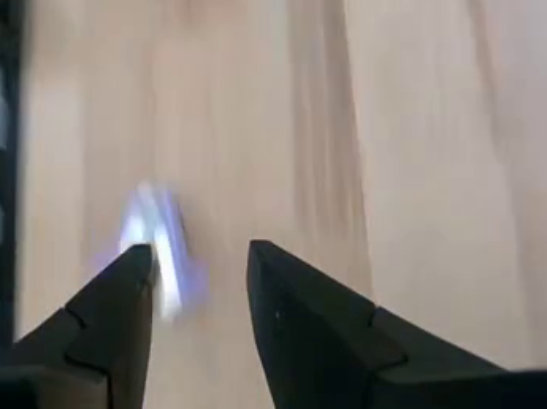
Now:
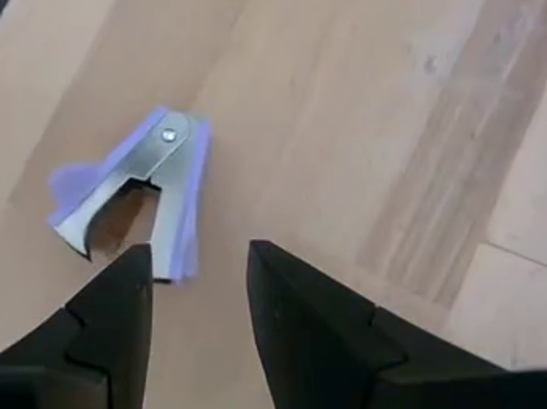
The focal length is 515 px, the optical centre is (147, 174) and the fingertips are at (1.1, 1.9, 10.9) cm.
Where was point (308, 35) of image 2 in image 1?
[200, 102]
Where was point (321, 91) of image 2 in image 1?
[223, 133]
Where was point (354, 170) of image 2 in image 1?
[267, 175]
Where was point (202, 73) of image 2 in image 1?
[151, 156]
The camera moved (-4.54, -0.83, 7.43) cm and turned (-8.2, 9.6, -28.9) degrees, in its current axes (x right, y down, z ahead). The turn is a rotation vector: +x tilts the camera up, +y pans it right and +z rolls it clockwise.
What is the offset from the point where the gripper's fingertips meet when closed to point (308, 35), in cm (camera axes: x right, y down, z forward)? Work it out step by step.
Match in image 1: (200, 102)
Lens distortion: small
Corrected for the turn = (200, 102) rotated by (8.2, -9.6, 28.9) degrees = (164, 43)
Shift in x = 164 - 308 = -144 px
Pixels from centre = 164 - 147 = 17 px
Depth = (focal length · move right - pixels from centre · move ahead) / shift = (515 · (-4.54) - 17 · 7.43) / (-144) = (-2338.1 - 126.31) / (-144) = -2464.41 / (-144) = 17.1 cm
Right of the camera = (x - centre x) · depth / focal length = (308 - 147) · 17.1 / 515 = 5.3 cm
Down from the camera = (y - centre y) · depth / focal length = (35 - 174) · 17.1 / 515 = -4.6 cm
From the fingertips = (right, down, depth) - fingertips = (5.3, -4.6, 17.1) - (1.1, 1.9, 10.9) = (4.2, -6.5, 6.2) cm
Between the fingers? no
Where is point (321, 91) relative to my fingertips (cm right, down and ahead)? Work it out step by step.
Match in image 1: (223, 133)
Lens distortion: small
Corrected for the turn = (223, 133) rotated by (8.2, -9.6, 28.9) degrees = (169, 83)
Shift in x = 169 - 321 = -152 px
Pixels from centre = 169 - 147 = 22 px
Depth = (focal length · move right - pixels from centre · move ahead) / shift = (515 · (-4.54) - 22 · 7.43) / (-152) = (-2338.1 - 163.46) / (-152) = -2501.56 / (-152) = 16.5 cm
Right of the camera = (x - centre x) · depth / focal length = (321 - 147) · 16.5 / 515 = 5.6 cm
Down from the camera = (y - centre y) · depth / focal length = (91 - 174) · 16.5 / 515 = -2.7 cm
From the fingertips = (right, down, depth) - fingertips = (5.6, -2.7, 16.5) - (1.1, 1.9, 10.9) = (4.5, -4.6, 5.6) cm
Between the fingers? no
